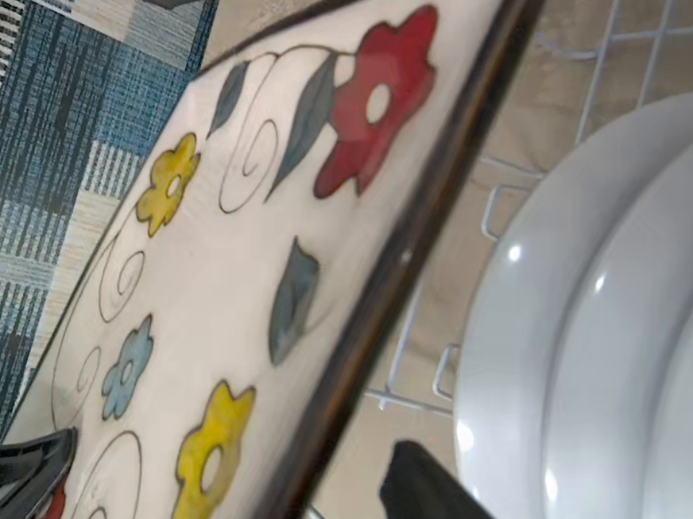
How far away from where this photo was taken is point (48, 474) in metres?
0.18

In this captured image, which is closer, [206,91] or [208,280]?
[208,280]

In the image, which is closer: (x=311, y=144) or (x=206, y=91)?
(x=311, y=144)

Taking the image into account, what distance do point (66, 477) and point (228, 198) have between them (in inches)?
4.27

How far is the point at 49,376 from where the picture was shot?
0.23 m

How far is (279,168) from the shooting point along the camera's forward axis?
14.3cm

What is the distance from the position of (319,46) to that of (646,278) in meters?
0.10

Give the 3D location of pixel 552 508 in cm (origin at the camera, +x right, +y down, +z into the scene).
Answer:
(5.3, 6.4, 18.9)

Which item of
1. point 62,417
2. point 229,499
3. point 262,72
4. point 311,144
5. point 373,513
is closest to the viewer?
point 229,499

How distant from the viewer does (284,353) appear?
0.353ft

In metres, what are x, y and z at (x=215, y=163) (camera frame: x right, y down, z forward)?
(-0.043, -0.030, 0.176)

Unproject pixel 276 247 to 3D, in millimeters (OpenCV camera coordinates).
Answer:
(-17, -3, 128)

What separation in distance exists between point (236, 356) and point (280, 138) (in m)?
0.06

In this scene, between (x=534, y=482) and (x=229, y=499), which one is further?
(x=534, y=482)

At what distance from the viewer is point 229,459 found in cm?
10.8

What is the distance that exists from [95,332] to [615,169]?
0.608 ft

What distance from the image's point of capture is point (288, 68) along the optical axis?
0.16 m

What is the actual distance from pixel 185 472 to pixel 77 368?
0.12 meters

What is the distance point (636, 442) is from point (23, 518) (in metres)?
0.19

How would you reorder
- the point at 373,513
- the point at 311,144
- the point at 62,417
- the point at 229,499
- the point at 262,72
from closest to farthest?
the point at 229,499 → the point at 311,144 → the point at 262,72 → the point at 62,417 → the point at 373,513

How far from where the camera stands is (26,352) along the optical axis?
2.288ft

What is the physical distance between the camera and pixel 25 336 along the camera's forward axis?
69.0cm

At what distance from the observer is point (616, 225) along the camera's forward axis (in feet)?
0.59
